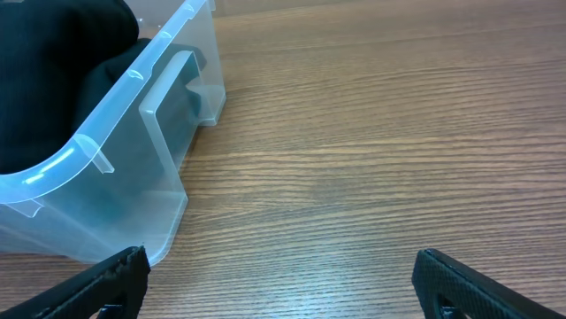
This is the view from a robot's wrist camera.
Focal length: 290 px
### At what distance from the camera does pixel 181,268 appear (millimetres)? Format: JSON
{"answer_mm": 229}

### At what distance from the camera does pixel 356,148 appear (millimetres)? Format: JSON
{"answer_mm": 294}

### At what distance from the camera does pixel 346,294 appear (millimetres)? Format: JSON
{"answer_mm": 203}

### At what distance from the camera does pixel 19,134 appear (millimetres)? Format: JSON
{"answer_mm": 162}

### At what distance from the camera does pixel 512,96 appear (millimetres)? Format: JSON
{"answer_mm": 320}

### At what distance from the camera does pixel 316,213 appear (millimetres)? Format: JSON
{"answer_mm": 249}

